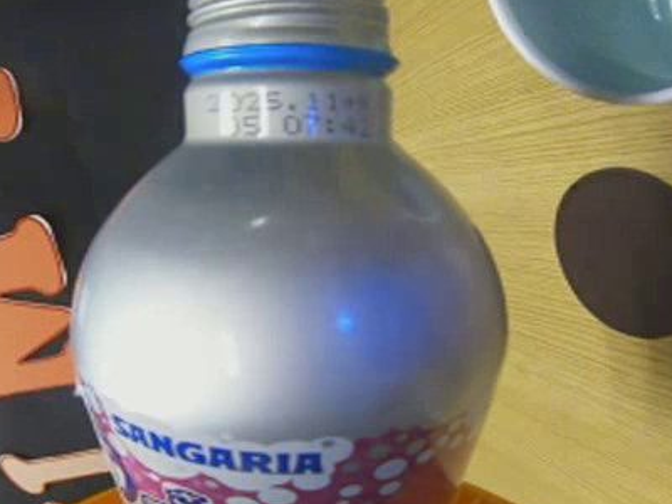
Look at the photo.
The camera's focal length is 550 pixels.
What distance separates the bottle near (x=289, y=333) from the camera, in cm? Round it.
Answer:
7
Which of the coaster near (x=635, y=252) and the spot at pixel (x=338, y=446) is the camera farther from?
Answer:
coaster near (x=635, y=252)
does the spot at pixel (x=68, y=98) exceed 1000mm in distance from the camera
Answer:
No
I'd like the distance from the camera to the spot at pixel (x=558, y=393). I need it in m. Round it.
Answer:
0.27
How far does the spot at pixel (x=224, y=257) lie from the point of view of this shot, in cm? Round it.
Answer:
7
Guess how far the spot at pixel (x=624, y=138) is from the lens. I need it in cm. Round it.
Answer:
19
